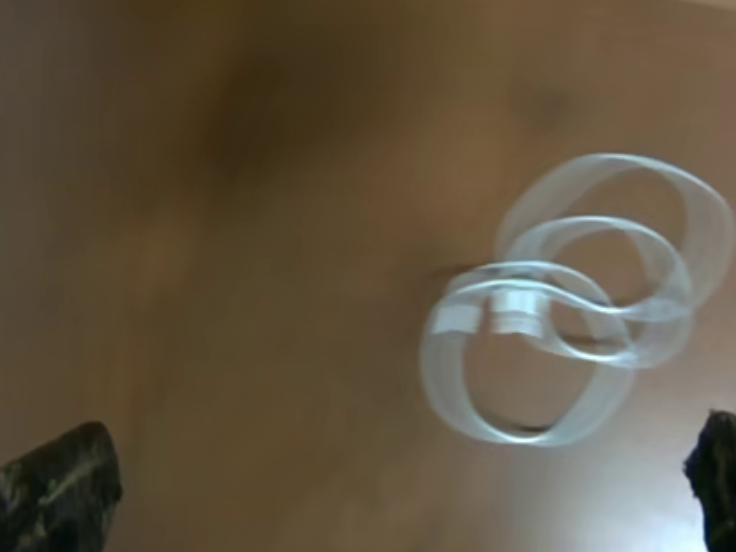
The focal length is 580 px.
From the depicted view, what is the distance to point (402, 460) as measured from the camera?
0.360 meters

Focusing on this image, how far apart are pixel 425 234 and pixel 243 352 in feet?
0.477

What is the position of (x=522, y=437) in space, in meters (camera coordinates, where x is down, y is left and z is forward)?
(0.098, -0.094, 0.343)

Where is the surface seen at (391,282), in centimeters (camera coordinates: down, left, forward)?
(0.4, -1.6, 36.9)

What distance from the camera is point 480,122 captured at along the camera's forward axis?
362 millimetres

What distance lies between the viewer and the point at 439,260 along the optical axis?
14.27 inches

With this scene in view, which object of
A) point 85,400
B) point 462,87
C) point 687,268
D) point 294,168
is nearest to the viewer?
point 687,268

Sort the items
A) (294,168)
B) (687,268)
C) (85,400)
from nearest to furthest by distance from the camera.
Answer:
(687,268) < (294,168) < (85,400)

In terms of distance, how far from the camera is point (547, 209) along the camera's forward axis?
349 mm

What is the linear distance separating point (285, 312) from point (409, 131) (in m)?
0.144

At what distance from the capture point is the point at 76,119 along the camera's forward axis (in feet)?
1.425

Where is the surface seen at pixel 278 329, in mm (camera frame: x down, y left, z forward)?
(36, 59, 385)

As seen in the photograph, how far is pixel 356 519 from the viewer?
0.364m

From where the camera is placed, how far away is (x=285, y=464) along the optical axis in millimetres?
378

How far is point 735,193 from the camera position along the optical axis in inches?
12.75

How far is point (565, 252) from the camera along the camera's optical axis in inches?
13.56

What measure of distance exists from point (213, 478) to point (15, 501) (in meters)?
0.342

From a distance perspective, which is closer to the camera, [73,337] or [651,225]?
[651,225]

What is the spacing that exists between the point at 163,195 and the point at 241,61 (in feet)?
0.359

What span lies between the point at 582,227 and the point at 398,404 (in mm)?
158

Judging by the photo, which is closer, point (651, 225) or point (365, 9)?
point (651, 225)

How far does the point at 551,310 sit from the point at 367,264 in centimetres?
11.9

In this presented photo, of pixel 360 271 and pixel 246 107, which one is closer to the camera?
pixel 360 271
